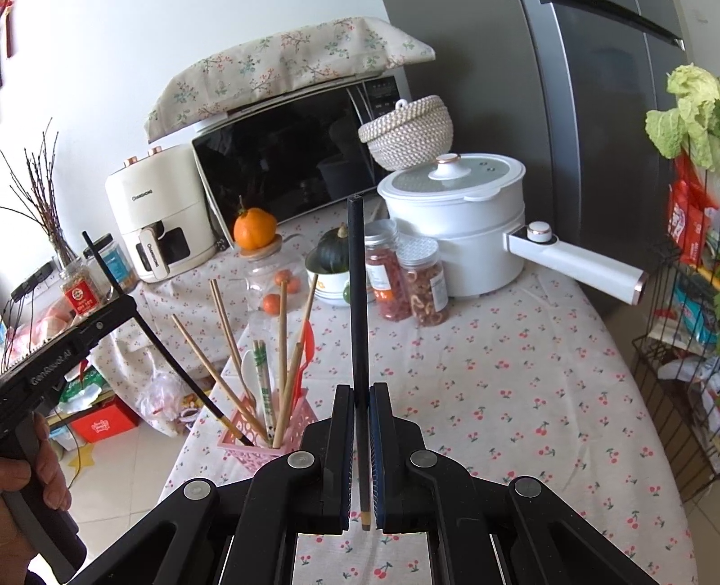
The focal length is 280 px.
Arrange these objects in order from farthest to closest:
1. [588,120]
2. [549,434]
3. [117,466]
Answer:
[117,466] → [588,120] → [549,434]

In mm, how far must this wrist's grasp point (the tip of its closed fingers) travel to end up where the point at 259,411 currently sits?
227

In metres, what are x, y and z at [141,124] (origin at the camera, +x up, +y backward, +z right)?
(0.527, -0.720, -0.651)

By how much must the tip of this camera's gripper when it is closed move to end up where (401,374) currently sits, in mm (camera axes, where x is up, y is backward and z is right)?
(-59, -305, 52)

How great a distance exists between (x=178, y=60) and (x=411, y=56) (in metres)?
0.680

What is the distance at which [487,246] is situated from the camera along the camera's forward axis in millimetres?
451

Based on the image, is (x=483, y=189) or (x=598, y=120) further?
(x=598, y=120)

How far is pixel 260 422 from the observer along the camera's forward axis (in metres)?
0.316

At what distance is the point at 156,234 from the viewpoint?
628mm

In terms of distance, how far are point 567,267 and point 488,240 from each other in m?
0.122

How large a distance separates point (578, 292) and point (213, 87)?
74.2 cm

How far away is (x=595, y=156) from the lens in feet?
1.611

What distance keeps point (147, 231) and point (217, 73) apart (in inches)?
14.13

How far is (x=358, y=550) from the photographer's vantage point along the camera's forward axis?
252 mm

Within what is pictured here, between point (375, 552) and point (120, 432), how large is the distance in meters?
1.081

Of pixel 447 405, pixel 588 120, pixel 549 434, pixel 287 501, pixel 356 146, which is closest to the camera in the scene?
pixel 287 501

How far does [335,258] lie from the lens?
566 millimetres

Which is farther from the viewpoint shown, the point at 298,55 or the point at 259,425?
the point at 298,55

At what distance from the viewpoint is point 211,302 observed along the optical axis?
2.463 feet

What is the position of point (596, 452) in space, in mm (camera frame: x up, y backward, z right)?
(-154, -254, 241)

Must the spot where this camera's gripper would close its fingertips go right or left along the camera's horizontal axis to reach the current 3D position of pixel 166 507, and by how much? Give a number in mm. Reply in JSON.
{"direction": "left", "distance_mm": 44}

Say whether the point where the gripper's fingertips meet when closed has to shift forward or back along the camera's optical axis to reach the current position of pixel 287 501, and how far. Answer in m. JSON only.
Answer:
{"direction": "back", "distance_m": 0.069}

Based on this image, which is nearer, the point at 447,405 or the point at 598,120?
the point at 447,405

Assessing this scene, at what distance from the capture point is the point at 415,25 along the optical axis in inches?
26.85

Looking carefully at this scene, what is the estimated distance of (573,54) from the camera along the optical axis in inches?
14.77

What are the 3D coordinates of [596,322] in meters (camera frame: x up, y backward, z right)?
(-0.029, -0.393, 0.337)

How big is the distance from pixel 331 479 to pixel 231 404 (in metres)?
0.448
